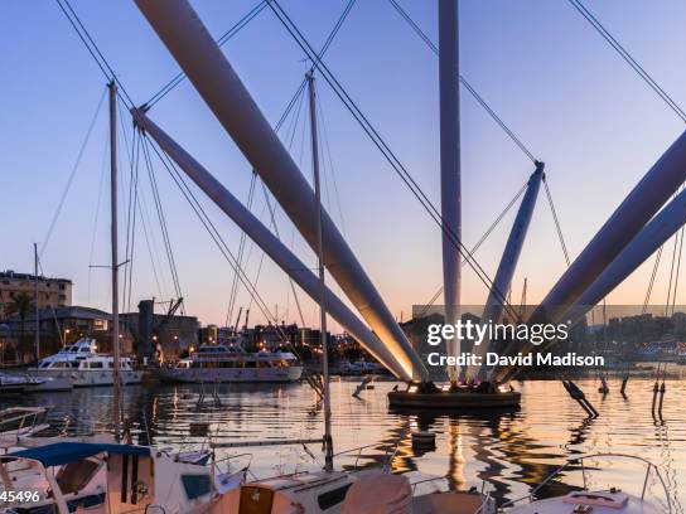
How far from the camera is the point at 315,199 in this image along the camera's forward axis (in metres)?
23.9

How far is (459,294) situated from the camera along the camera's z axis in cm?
4212

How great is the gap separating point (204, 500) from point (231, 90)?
35.0ft

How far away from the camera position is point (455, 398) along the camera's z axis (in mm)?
44437

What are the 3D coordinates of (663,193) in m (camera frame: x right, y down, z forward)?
(12.78, -2.53, 31.91)

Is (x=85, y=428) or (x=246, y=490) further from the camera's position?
(x=85, y=428)

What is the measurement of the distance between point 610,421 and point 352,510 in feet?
108

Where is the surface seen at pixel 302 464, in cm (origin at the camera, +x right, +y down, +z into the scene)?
(-128, 649, 2506)

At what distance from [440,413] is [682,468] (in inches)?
777

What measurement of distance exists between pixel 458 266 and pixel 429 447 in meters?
13.7

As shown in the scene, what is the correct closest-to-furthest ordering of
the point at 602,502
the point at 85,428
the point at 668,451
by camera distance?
the point at 602,502 < the point at 668,451 < the point at 85,428

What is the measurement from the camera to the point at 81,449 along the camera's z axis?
12195 mm

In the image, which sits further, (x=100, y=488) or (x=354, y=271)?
(x=354, y=271)

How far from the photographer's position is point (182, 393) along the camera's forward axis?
7931 cm

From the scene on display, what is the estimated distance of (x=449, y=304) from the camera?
42.1 meters

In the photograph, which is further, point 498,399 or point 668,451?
point 498,399

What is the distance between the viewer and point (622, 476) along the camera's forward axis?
23.4 meters

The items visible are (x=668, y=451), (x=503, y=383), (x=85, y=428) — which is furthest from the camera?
(x=503, y=383)

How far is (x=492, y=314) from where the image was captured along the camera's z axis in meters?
45.2

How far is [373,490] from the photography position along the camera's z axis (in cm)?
1271

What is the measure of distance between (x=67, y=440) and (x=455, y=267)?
25.9m

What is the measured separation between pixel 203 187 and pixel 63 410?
28.7m

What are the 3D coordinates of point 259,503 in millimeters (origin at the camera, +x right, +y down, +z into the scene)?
(-1300, 3821, 12422)
